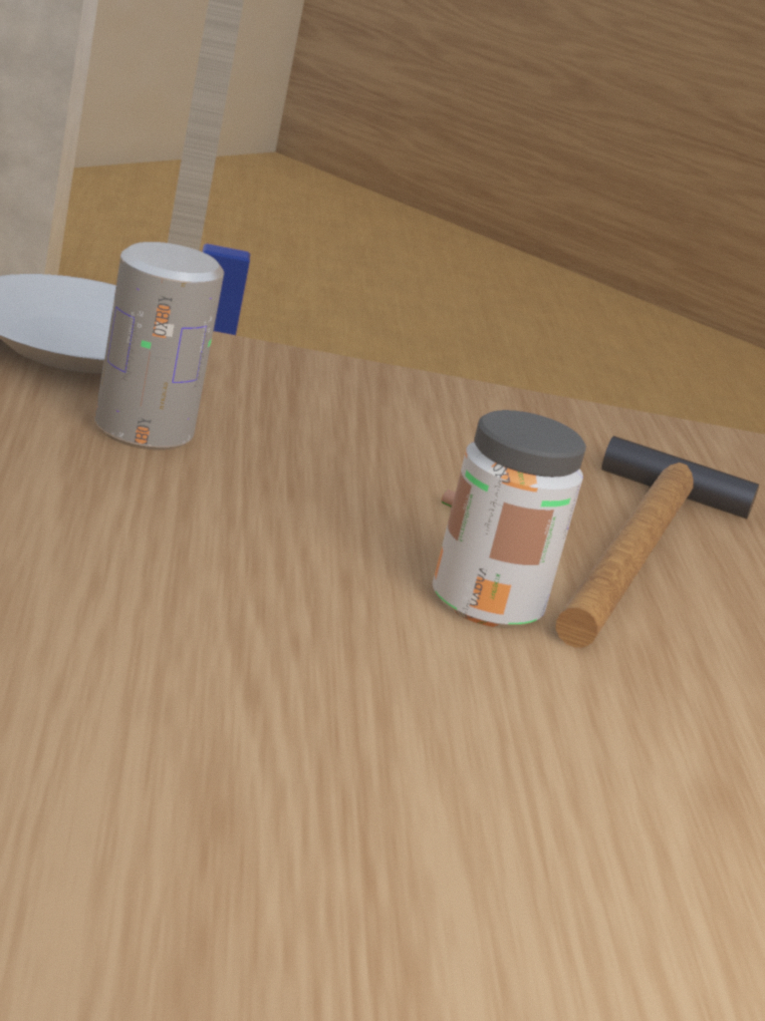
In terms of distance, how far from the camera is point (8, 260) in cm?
315.8

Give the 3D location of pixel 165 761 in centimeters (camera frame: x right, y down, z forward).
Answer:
(-10.2, 11.7, 83.6)

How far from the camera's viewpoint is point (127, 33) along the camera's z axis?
4.269m

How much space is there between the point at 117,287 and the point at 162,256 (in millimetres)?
35

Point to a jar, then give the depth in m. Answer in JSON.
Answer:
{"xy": [509, 518], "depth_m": 1.002}

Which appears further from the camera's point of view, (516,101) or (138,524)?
(516,101)

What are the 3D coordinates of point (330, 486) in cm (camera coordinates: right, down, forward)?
(-3.4, -1.6, 117.2)

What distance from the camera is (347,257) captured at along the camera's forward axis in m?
4.107

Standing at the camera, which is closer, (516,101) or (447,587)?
(447,587)

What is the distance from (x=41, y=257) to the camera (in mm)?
3159

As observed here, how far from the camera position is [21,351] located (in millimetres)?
1253

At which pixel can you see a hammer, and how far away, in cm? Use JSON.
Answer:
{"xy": [644, 527], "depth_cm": 115.5}

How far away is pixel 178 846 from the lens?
778mm

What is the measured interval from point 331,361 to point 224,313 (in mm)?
1408

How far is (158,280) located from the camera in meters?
1.112

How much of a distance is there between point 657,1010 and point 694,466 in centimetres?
59.4

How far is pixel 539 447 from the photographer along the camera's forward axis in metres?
0.995

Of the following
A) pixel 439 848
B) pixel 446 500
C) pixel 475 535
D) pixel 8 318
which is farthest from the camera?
pixel 8 318

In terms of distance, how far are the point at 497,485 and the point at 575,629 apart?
0.100 m
